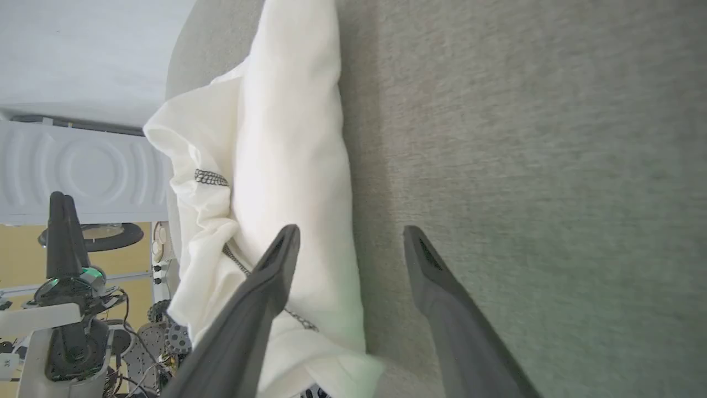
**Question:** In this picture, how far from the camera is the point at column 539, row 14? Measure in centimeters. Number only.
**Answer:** 8.2

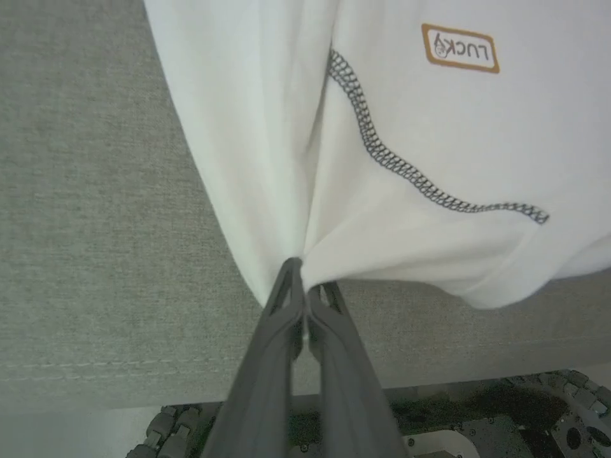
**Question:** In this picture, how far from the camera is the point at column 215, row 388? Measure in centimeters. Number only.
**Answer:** 15.0

